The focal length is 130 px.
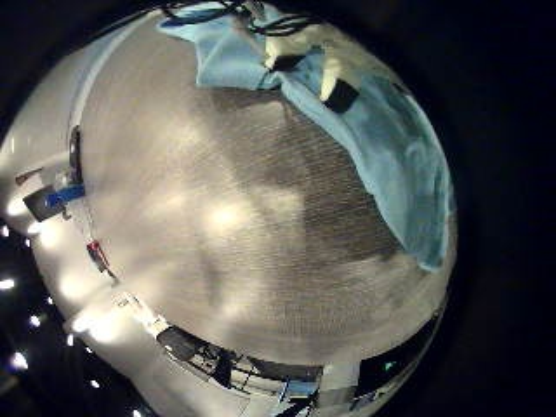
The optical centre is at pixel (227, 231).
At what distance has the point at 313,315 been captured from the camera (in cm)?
8.2

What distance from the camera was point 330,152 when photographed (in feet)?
0.148

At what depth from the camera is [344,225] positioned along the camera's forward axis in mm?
54

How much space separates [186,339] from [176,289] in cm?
131.6

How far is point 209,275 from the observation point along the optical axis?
0.123 metres

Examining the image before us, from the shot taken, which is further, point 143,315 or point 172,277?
point 143,315

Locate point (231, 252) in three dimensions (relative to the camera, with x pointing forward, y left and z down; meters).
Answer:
(0.098, -0.004, 0.016)

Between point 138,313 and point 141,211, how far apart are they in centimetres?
288.6

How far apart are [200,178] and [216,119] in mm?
41

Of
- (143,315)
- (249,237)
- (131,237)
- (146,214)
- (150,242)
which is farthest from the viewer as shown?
(143,315)

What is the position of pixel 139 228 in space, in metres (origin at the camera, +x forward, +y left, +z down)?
(0.165, 0.123, -0.004)

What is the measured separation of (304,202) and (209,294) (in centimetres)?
13.1

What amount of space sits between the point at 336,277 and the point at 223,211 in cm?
8.7

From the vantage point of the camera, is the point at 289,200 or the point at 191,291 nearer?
the point at 289,200

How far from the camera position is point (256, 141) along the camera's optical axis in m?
0.061

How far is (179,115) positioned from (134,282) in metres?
0.440

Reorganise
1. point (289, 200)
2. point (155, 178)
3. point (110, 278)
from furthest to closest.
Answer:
1. point (110, 278)
2. point (155, 178)
3. point (289, 200)

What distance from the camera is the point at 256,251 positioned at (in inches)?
3.42

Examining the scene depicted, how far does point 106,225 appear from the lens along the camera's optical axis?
292mm

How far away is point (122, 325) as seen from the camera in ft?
8.622

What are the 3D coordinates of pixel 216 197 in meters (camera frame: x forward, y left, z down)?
(0.086, 0.007, -0.023)

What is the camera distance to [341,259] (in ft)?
0.197

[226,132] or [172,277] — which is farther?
[172,277]
